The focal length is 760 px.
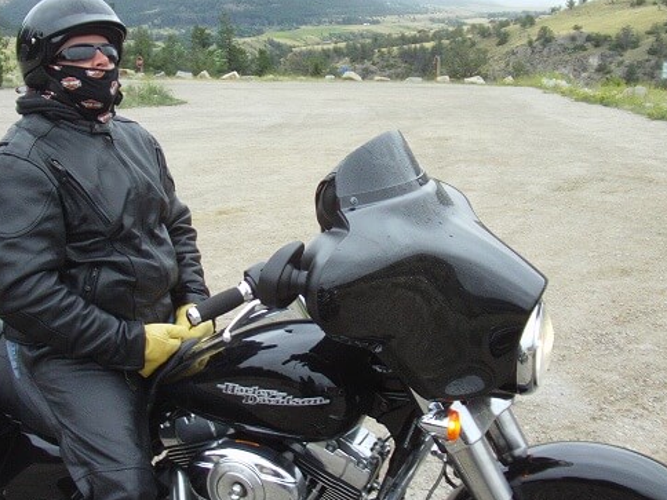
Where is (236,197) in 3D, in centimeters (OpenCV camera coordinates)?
(-105, -57, 814)

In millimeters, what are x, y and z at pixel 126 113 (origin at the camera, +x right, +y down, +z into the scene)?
(-4658, -3064, 16750)

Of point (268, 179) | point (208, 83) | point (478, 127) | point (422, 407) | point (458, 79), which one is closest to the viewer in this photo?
point (422, 407)

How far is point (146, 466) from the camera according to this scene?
1.98 meters

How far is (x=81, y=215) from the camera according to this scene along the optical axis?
2104mm

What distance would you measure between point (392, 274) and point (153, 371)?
34.7 inches

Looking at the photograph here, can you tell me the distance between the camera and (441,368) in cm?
166

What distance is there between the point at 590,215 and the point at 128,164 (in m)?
6.02

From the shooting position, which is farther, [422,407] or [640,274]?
[640,274]

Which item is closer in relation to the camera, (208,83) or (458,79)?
(208,83)

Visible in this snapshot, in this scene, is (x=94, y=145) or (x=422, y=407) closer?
(x=422, y=407)

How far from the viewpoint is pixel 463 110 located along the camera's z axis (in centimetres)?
1793

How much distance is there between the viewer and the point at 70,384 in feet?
6.72

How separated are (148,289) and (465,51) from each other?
63.4 meters

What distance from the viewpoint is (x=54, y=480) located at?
2194 millimetres

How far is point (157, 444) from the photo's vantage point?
215cm

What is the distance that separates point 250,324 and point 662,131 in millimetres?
13486

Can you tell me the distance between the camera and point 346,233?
64.8 inches

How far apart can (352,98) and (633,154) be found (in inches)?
475

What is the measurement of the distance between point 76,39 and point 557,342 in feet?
11.1

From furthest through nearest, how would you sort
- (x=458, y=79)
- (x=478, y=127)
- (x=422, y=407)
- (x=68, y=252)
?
1. (x=458, y=79)
2. (x=478, y=127)
3. (x=68, y=252)
4. (x=422, y=407)

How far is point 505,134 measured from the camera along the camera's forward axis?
525 inches

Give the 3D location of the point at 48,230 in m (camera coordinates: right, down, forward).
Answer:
(-0.77, -0.05, 2.02)
